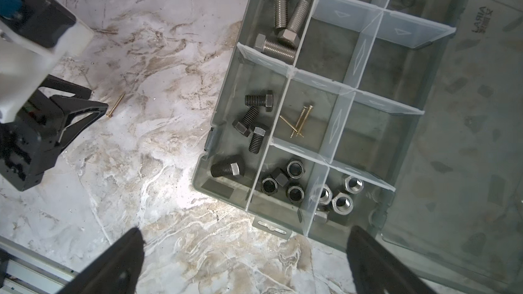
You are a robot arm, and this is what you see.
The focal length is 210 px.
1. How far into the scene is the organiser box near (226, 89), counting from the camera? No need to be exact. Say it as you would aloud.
Twenty-four centimetres.
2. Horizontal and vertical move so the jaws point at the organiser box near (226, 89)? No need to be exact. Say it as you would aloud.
Left by two centimetres, up by one centimetre.
